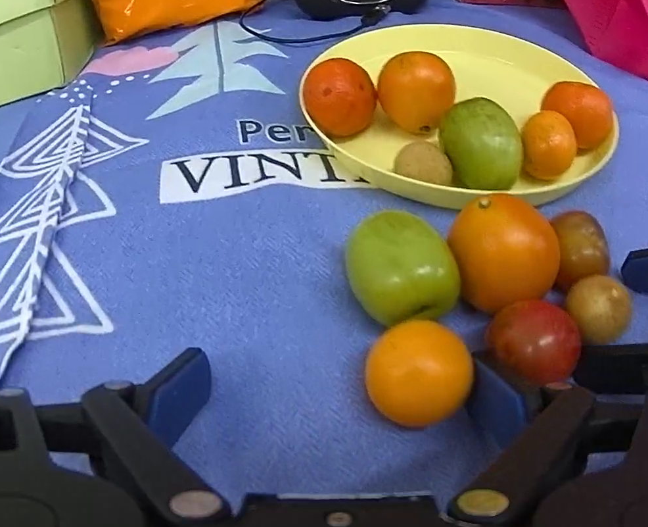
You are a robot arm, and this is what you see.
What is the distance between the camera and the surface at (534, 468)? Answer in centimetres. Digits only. 6.6
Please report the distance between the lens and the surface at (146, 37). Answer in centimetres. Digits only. 39.9
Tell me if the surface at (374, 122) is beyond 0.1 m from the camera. yep
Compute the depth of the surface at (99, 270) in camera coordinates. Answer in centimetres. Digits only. 19.7
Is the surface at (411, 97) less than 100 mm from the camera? nope
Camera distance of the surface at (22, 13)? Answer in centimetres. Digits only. 28.4
